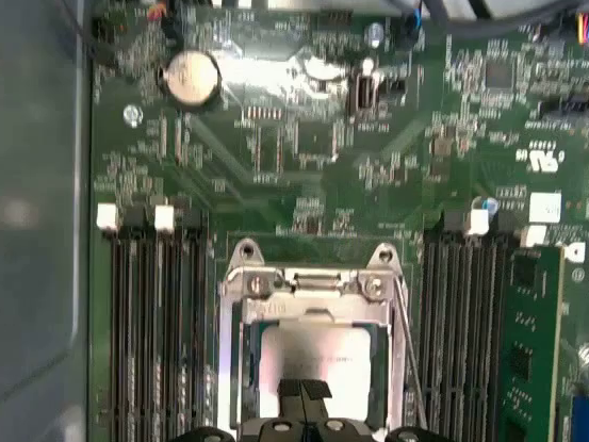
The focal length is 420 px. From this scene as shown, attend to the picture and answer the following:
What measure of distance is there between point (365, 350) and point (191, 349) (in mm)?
70

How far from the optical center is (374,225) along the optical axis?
17.5cm

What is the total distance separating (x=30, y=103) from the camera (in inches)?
5.15

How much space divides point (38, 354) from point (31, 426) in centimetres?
2.4

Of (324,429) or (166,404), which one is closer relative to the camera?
(324,429)

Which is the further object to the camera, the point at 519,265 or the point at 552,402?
the point at 519,265

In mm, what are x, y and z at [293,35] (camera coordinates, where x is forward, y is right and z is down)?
(171, -1, -74)

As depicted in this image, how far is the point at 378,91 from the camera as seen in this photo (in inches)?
6.80

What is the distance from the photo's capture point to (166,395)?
16.6 cm

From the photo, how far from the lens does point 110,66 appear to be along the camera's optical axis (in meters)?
0.166

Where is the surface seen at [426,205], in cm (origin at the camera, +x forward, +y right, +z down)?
(17.7, 5.4, -0.6)

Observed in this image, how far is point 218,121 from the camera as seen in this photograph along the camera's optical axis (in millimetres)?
168

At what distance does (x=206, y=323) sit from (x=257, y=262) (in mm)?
32

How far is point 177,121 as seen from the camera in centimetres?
16.8

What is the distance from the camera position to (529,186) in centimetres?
18.0

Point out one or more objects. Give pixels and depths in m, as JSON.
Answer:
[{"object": "cpu", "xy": [314, 352], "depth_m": 0.164}, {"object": "motherboard", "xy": [288, 146], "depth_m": 0.171}]

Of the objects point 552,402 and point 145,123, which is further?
point 145,123

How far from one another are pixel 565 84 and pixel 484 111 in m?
0.035
